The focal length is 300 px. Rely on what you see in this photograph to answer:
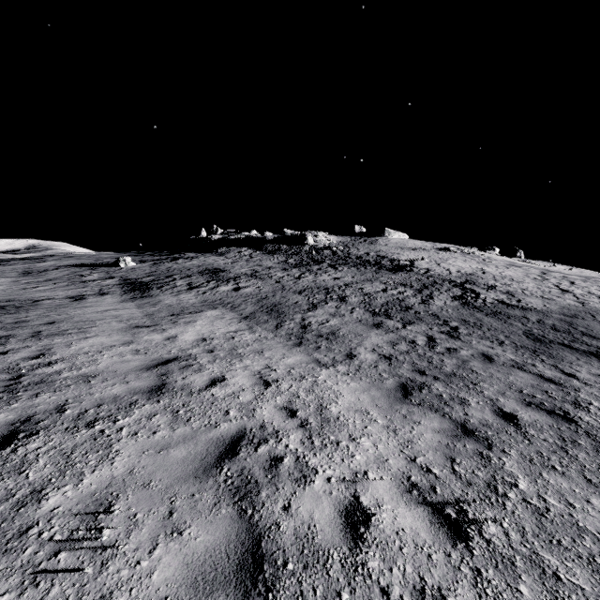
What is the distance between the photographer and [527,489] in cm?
385

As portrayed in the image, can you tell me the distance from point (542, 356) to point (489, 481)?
779cm

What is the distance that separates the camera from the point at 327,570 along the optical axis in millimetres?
2693

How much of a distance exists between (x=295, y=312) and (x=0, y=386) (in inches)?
399

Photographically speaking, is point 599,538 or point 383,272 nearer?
point 599,538

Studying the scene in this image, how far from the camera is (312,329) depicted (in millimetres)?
12047

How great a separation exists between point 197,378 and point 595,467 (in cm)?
696

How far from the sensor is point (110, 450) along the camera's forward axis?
4.11 m

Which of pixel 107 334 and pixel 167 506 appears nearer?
pixel 167 506

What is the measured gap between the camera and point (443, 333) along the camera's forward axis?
1187 cm

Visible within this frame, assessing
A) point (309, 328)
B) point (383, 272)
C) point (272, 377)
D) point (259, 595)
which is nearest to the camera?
point (259, 595)

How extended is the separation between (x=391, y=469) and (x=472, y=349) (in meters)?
7.38

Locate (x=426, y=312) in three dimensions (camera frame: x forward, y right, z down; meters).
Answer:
(14.80, 6.22, 0.62)

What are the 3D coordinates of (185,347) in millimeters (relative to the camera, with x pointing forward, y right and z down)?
(8977, -3436, 1417)

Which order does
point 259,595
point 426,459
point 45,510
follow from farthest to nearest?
point 426,459 → point 45,510 → point 259,595

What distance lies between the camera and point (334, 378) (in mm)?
7246

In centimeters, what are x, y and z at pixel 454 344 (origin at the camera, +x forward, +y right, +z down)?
(1045, 537, 155)

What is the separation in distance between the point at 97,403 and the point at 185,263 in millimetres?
29863

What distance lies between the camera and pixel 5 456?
3885mm

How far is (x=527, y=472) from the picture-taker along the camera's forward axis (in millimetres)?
4188

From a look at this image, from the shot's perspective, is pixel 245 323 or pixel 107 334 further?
pixel 245 323

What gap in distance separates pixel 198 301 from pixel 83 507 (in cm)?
1383

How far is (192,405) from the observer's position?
5395mm
